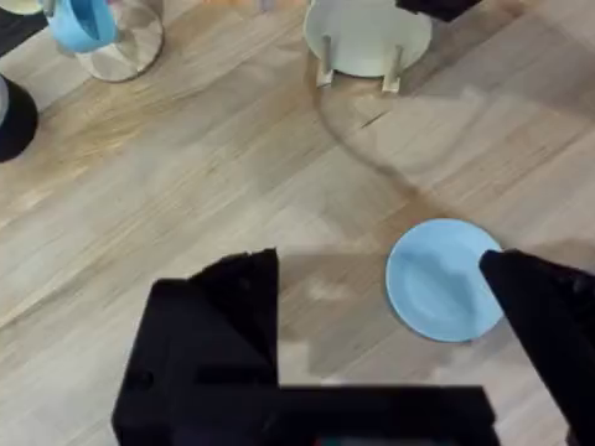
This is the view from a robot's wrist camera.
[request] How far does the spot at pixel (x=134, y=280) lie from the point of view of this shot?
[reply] 17.8 inches
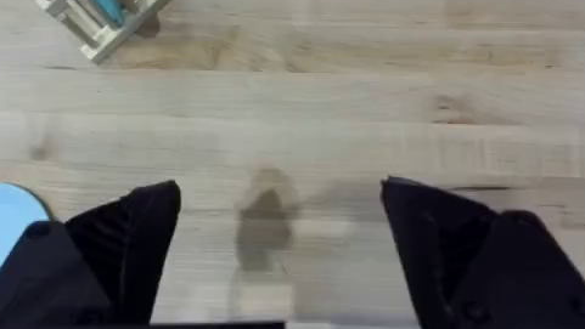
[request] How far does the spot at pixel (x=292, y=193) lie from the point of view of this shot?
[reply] 15.9 inches
